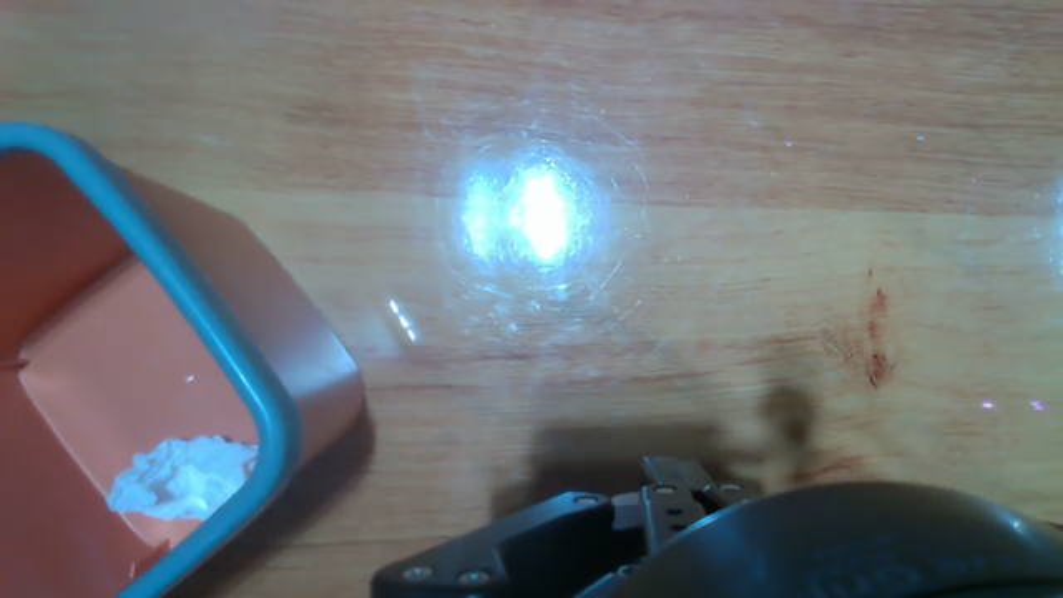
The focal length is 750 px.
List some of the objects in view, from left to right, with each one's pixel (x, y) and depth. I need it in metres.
- orange plastic bin: [137, 313]; 0.393 m
- crumpled white paper: [180, 479]; 0.373 m

